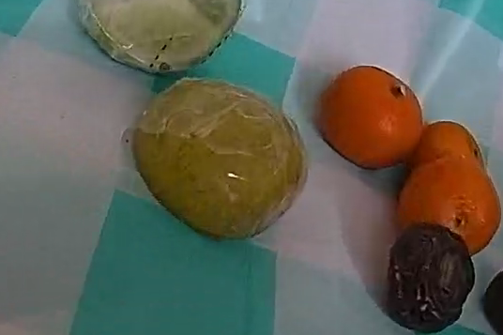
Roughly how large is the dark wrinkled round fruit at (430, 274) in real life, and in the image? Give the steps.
Actual size ≈ 3.8 cm
Endpoints: (427, 333), (434, 224)
Size in pixels = sqrt((434 - 427)^2 + (333 - 224)^2) = 109 px
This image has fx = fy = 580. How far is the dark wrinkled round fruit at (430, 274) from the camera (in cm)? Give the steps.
Depth = focal length * actual size / size in pixels = 580 * 3.8 / 109 = 20.2 cm
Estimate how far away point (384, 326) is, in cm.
19.6
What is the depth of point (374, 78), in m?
0.24
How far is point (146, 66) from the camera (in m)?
0.21
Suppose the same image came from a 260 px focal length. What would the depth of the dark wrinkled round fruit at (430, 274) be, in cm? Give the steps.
Depth = focal length * actual size / size in pixels = 260 * 3.8 / 109 = 9.1 cm
